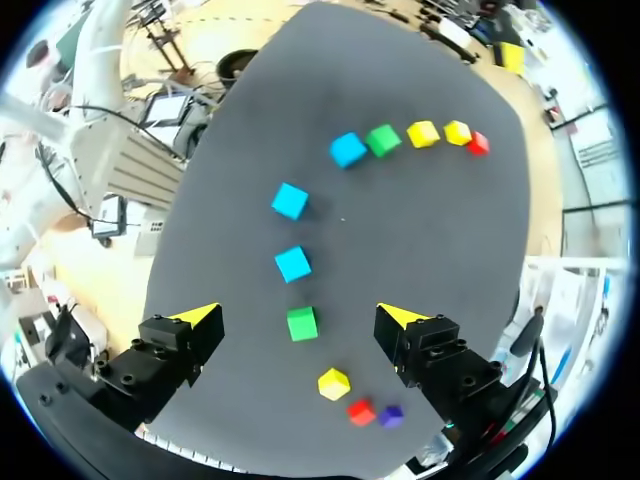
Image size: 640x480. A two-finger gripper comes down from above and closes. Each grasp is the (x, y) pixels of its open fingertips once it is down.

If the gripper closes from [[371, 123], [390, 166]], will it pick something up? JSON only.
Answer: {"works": true}

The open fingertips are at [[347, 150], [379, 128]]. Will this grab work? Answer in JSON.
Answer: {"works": false, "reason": "blocked"}

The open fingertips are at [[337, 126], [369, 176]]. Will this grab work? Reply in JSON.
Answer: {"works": true}

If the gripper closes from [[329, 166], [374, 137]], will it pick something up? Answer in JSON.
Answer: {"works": false, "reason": "blocked"}

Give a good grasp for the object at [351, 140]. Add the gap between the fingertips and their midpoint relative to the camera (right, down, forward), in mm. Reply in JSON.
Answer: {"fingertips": [[346, 131], [348, 177]], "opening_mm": 65, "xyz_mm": [52, -101, 252]}

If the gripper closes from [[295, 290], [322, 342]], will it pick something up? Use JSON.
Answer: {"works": true}

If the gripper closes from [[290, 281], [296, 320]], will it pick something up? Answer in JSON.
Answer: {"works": false, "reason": "finger_hits_object"}

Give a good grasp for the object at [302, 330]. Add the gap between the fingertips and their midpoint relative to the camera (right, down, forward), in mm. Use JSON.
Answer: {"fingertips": [[282, 324], [323, 316]], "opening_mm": 52, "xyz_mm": [-4, 107, 244]}

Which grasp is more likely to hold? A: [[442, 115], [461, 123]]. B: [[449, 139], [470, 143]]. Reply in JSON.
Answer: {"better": "B", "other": "misses"}

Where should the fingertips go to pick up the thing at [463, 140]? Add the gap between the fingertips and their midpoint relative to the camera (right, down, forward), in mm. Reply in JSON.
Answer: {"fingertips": [[446, 118], [467, 149]], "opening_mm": 63, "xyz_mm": [258, -169, 262]}

